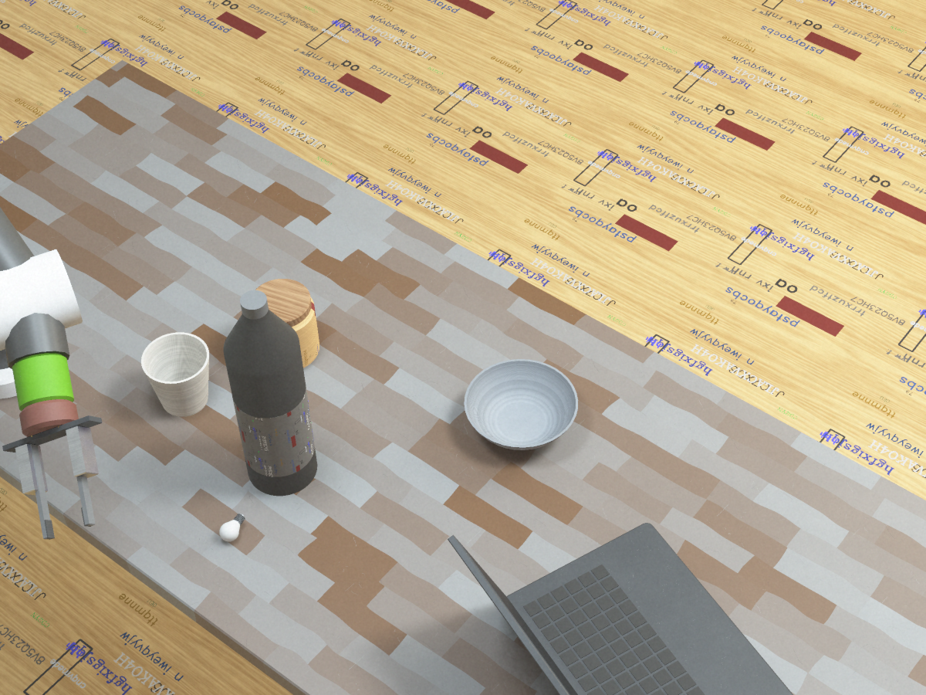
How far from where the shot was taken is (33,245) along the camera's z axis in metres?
2.26

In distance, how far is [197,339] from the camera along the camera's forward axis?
6.626 feet

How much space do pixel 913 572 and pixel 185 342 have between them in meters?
0.95

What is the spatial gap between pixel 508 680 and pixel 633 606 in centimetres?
17.1

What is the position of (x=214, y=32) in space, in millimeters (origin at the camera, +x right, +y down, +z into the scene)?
(-593, -749, 3736)

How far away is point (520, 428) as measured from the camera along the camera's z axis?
201.3 cm

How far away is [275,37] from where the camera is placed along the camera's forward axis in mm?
3720

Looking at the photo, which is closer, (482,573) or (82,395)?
(482,573)

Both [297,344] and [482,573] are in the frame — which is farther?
[297,344]

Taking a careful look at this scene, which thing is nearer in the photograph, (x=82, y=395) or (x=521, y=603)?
(x=521, y=603)

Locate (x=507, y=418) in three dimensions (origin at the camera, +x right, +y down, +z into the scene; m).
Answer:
(0.057, 0.092, 2.024)

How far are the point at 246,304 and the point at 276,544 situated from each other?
0.33 metres

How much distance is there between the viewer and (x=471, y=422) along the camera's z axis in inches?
77.65

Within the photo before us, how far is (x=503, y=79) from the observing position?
360.1cm

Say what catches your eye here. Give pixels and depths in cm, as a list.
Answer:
- bulb (231, 528): 189.7 cm
- bottle (270, 398): 181.3 cm

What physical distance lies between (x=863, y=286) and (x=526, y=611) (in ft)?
5.17

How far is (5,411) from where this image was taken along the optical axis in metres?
2.05

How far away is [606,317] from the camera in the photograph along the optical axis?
10.201 feet
